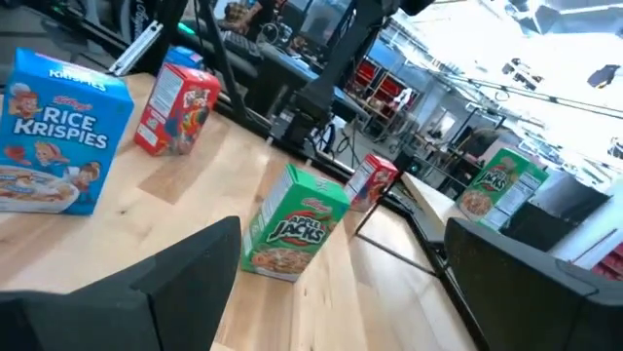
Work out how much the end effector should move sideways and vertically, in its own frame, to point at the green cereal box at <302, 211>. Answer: It's 25 millimetres left and 88 millimetres down in the gripper's frame.
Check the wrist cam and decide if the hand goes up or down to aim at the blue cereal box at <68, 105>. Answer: Up, as the camera sees it.
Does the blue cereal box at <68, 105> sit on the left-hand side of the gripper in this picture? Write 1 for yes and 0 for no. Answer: 1
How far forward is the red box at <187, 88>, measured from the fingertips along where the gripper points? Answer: 322 millimetres along the approach axis.
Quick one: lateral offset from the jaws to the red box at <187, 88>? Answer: Best guess: 176 millimetres left.
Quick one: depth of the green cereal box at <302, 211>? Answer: It's roughly 321 millimetres from the lens.
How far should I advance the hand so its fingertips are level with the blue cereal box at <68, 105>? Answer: 138 millimetres or so.
